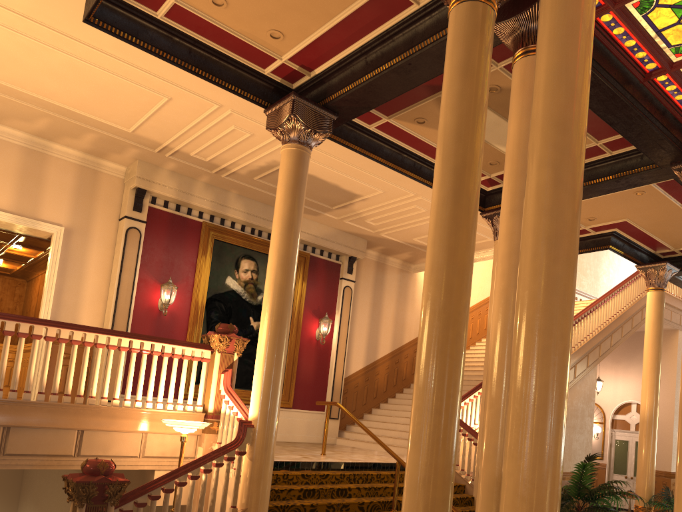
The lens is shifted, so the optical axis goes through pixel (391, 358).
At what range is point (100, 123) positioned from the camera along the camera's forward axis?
29.1 feet

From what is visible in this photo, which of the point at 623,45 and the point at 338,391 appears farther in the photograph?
the point at 338,391

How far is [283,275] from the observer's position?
6.79 meters

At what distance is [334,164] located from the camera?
959 cm

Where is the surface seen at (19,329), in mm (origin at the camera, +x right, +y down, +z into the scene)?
(-3908, -322, 6159)

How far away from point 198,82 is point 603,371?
52.9ft

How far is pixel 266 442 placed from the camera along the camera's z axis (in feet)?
21.7

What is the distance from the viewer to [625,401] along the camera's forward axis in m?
18.9

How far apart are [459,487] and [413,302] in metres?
6.92

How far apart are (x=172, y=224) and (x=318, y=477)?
5933mm

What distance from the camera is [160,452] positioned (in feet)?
23.5

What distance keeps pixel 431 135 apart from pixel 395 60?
6.89 feet

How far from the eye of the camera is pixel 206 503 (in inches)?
292

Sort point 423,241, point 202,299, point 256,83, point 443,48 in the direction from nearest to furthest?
1. point 443,48
2. point 256,83
3. point 202,299
4. point 423,241

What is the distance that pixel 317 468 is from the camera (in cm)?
844

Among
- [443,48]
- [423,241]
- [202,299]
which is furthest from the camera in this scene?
[423,241]

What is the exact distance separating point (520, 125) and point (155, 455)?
218 inches

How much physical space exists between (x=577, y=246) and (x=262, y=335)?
13.7 feet

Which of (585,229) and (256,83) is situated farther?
(585,229)

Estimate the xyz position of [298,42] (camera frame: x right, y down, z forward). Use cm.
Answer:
(-100, -344, 629)

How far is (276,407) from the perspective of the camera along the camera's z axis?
6718mm

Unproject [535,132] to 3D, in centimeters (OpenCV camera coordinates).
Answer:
(91, -141, 360)

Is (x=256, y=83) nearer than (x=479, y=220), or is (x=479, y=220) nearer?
(x=256, y=83)
